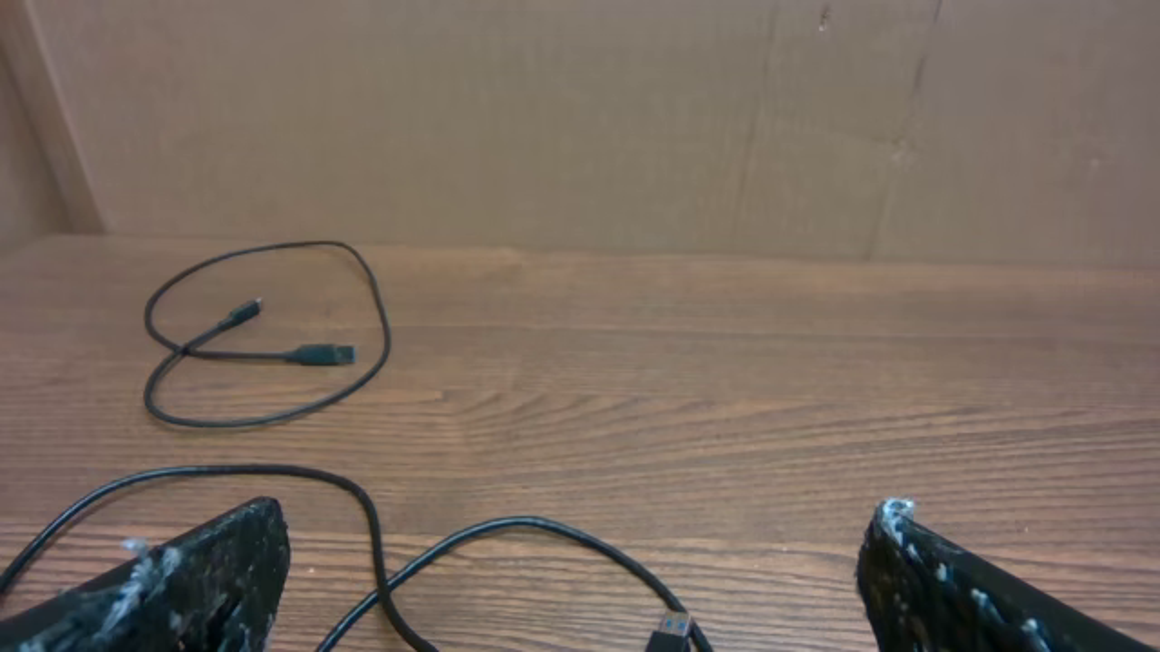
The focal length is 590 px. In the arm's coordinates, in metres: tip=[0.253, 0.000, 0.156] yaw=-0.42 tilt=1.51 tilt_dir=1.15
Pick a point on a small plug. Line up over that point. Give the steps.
Small plug: at (312, 354)
Where the gripper would land: below the picture
Gap right in the picture ≈ -0.191 m
Gap up in the picture ≈ 0.298 m
Picture right, in the arm's axes = (cos(yaw), sin(yaw)) = (cos(-0.42), sin(-0.42)) = (0.913, -0.408)
Picture up, in the arm's axes = (-sin(yaw), cos(yaw)) = (0.408, 0.913)
Move = gap right × picture right + gap up × picture up = -0.191 × (0.913, -0.408) + 0.298 × (0.408, 0.913) = (-0.053, 0.350) m
New position = tip + move = (0.253, 0.000) + (-0.053, 0.350) = (0.200, 0.350) m
Length of the move = √((-0.053)² + 0.350²) = 0.354 m
Already lined up (within 0.02 m)? 0.354 ≥ 0.02, so no
